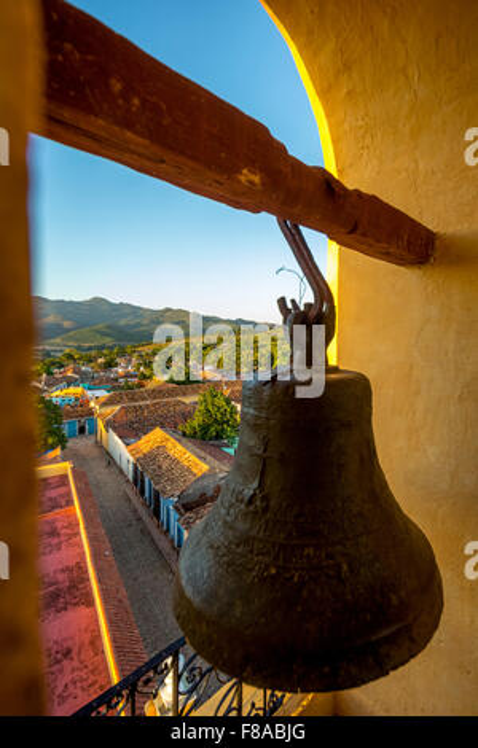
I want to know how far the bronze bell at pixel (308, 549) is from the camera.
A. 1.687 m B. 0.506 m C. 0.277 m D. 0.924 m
D.

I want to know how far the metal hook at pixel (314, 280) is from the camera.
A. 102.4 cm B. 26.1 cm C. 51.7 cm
A.

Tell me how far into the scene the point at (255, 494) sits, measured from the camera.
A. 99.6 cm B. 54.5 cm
A.

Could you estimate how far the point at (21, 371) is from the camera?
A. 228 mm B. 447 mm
B.

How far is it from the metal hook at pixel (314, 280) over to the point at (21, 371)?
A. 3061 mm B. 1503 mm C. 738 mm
C.

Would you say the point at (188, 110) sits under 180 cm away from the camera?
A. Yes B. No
A.

